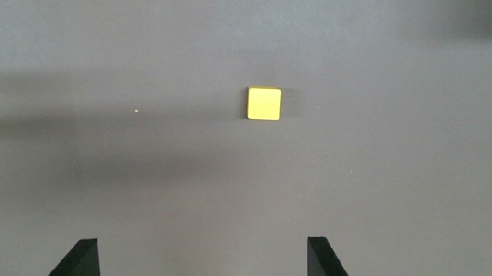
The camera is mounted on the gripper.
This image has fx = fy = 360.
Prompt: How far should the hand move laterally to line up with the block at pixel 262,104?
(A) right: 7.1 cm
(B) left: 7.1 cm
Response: A

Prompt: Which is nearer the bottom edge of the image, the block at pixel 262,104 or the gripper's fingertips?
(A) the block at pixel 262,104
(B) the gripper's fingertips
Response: B

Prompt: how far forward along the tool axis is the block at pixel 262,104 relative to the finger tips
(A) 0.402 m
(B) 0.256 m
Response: A

